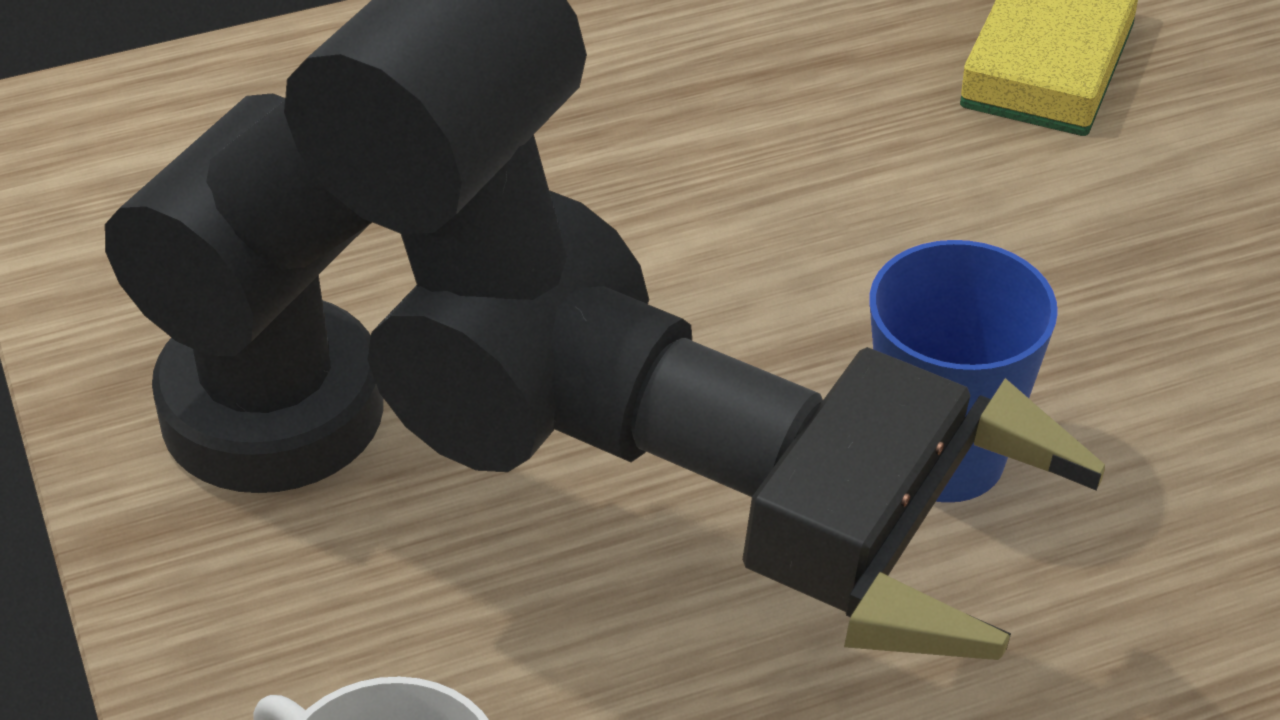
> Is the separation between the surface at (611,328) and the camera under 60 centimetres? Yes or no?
no
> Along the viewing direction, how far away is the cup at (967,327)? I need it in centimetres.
108.6
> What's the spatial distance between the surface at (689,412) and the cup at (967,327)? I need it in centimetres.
22.4
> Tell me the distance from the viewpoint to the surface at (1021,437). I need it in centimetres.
92.8
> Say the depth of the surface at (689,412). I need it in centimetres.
91.2
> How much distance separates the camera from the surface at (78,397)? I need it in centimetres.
113.4
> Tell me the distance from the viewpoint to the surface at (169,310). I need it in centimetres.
102.7
